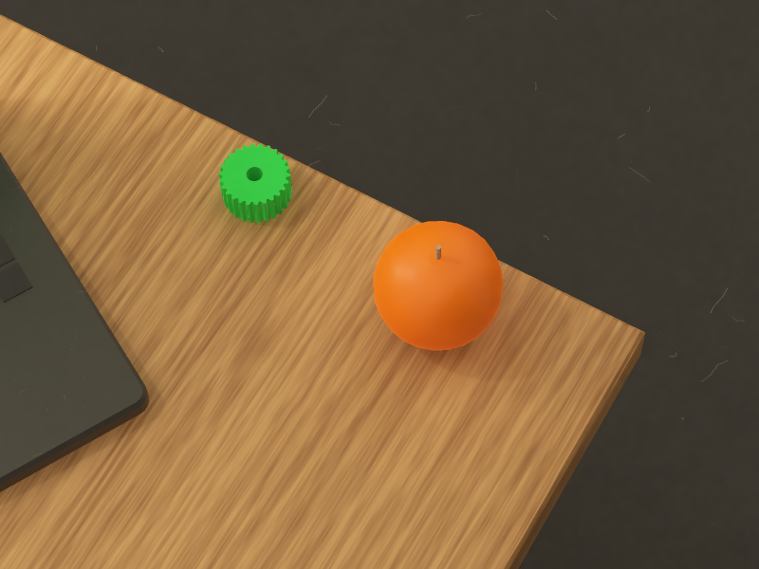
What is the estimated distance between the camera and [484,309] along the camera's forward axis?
3.135ft

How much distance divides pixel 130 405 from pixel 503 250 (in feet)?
2.699

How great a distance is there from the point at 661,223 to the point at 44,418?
902 millimetres

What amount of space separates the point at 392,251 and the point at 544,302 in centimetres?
8.9

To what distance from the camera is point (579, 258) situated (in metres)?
1.749

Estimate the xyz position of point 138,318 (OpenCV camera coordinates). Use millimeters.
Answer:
(-119, 17, 1003)

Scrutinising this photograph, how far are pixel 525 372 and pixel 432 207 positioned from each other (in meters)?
0.799

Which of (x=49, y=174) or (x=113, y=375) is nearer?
(x=113, y=375)

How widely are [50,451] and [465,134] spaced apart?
90.7 cm

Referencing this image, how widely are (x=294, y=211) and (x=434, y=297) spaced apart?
0.117 metres

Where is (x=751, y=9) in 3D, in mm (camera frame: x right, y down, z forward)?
(343, -253, 1864)

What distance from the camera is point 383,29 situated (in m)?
1.863

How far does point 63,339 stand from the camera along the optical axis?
985mm

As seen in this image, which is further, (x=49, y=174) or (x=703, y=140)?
(x=703, y=140)

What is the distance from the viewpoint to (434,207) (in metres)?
1.776

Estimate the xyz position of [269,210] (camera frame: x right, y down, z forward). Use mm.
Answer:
(-55, -38, 1021)

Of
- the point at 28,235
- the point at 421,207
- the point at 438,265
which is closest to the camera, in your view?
the point at 438,265

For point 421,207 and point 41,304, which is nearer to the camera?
point 41,304

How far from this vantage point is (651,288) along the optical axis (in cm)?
173.4

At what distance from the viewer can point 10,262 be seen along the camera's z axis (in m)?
1.006

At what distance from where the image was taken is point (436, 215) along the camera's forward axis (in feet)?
5.813

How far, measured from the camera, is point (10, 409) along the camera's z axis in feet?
3.179

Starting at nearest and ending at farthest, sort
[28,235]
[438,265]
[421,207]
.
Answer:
[438,265] < [28,235] < [421,207]
